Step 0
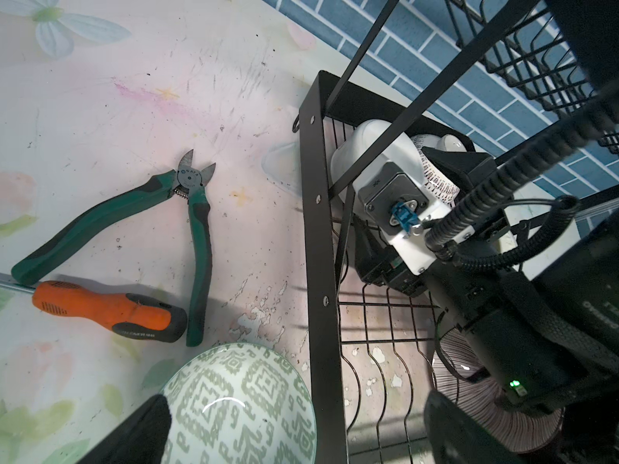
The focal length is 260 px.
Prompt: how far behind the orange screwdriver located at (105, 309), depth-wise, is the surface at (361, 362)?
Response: 11 centimetres

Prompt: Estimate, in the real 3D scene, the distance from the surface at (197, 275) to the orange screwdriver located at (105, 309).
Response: 7 centimetres

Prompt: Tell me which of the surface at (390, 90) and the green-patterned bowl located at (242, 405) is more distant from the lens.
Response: The surface at (390, 90)

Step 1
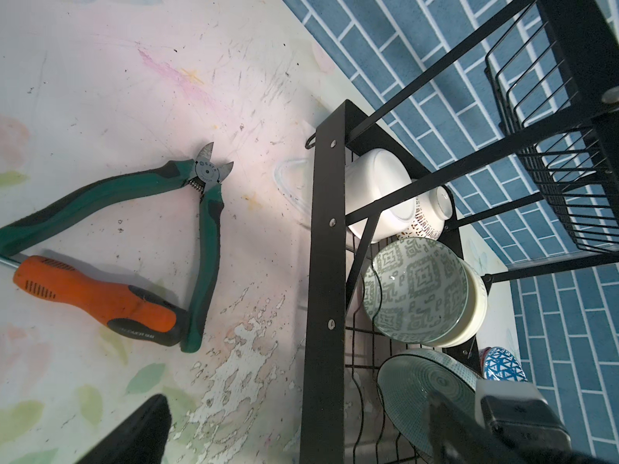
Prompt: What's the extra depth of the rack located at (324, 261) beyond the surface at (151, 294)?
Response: 8 centimetres

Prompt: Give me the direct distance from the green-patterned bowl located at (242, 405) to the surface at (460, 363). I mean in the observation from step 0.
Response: 26 centimetres

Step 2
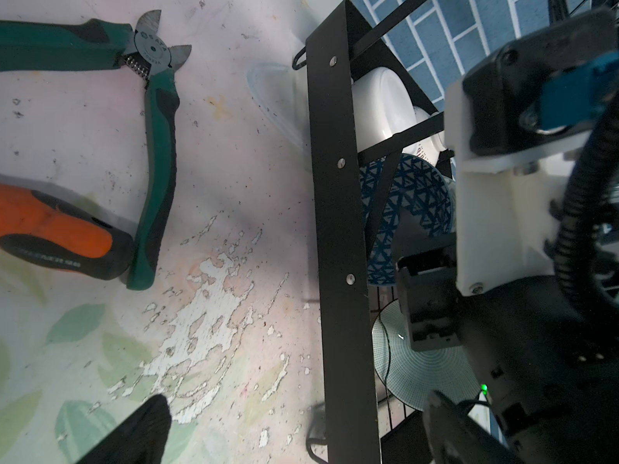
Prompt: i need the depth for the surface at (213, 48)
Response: 23 centimetres

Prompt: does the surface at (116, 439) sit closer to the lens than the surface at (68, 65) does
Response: Yes

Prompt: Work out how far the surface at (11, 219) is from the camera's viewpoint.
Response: 10 centimetres

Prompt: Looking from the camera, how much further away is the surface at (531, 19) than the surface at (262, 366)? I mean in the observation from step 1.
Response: 19 centimetres

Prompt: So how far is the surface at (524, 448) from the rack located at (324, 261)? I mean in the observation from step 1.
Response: 18 centimetres

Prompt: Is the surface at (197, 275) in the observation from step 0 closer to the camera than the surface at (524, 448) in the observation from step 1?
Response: No

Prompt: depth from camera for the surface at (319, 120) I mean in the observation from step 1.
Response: 41 centimetres

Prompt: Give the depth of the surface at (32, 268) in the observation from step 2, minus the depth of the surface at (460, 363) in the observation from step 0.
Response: -19 centimetres

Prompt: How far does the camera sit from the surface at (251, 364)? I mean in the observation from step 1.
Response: 23 centimetres

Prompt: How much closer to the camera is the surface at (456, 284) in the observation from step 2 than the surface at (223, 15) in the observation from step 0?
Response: 25 centimetres

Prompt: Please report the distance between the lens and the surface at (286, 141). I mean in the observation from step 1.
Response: 35 centimetres

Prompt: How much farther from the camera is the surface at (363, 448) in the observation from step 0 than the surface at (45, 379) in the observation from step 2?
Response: 13 centimetres

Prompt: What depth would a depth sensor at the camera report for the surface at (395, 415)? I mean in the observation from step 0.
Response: 28 centimetres

